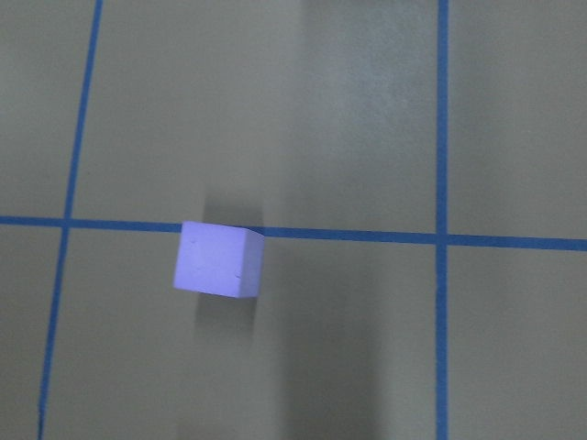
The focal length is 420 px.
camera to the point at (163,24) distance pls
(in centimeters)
48
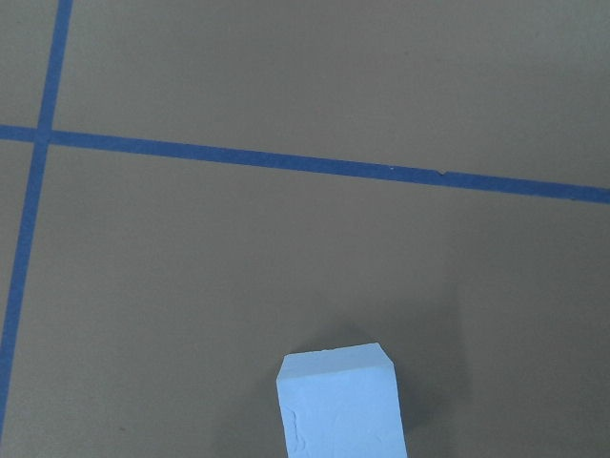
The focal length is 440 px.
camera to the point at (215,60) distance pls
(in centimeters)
30
